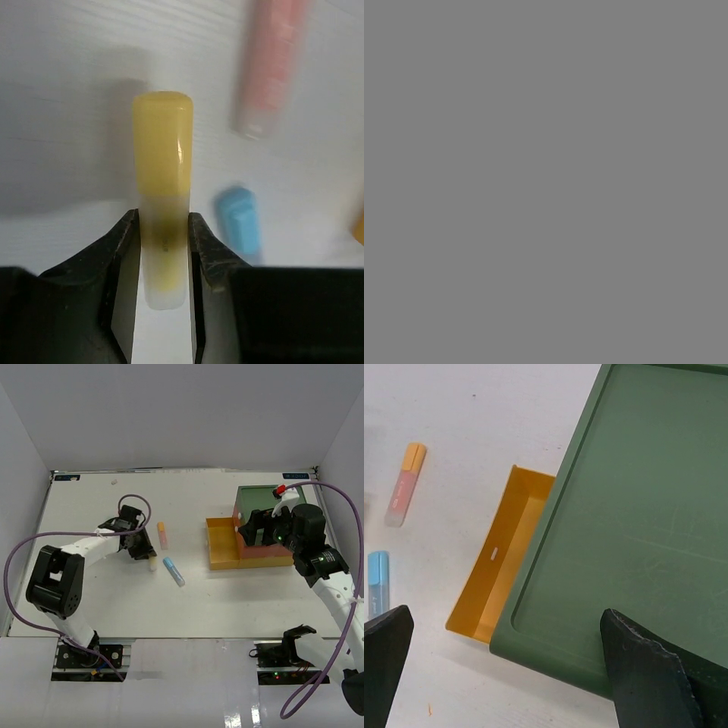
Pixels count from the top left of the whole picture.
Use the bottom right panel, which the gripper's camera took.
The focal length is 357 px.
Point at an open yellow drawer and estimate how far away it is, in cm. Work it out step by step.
Pixel: (502, 554)
Endpoints: (466, 635), (532, 471)
Size in pixels = sqrt((532 - 466)^2 + (635 - 471)^2) = 177 px
Real size: about 18.6 cm
Distance = focal length * real size / size in pixels = 357 * 18.6 / 177 = 37.5 cm
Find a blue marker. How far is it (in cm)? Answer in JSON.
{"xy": [378, 581], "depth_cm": 42.3}
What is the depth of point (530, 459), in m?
0.443
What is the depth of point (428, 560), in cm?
43.3
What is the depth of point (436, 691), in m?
0.388
